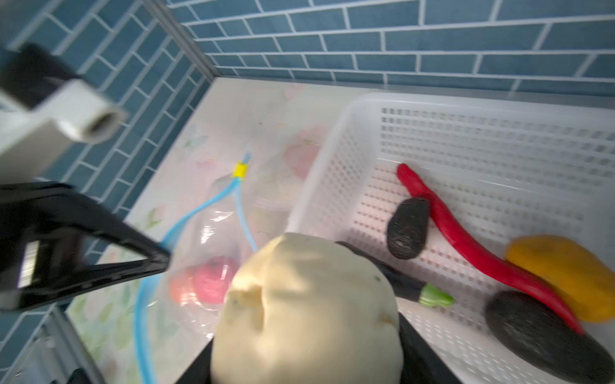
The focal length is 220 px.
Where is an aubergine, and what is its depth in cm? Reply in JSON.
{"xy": [530, 330], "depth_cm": 19.0}
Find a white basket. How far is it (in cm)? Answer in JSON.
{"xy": [517, 163], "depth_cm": 27.0}
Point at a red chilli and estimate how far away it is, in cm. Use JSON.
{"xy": [487, 263], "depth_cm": 23.6}
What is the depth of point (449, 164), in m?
0.319
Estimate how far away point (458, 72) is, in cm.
37.9
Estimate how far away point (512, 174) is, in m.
0.286
